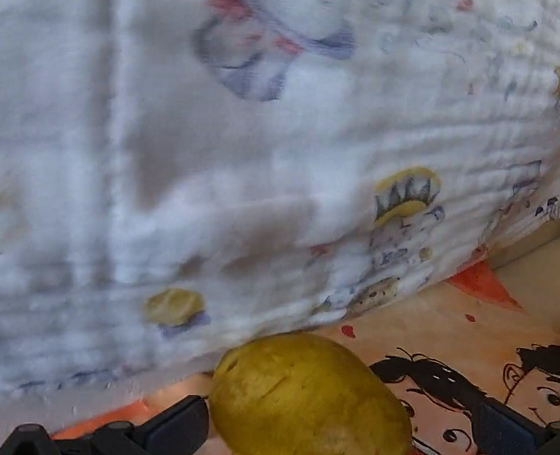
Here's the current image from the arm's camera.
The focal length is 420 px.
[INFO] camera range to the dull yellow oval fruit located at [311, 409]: 10.8cm
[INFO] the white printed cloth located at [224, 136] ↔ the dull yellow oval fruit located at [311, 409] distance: 7.7cm
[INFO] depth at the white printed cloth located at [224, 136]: 8.3cm
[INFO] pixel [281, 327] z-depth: 12.7cm
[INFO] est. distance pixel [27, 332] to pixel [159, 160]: 4.8cm
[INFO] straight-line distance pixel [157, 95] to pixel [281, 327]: 8.2cm
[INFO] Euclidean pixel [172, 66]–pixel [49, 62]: 2.3cm
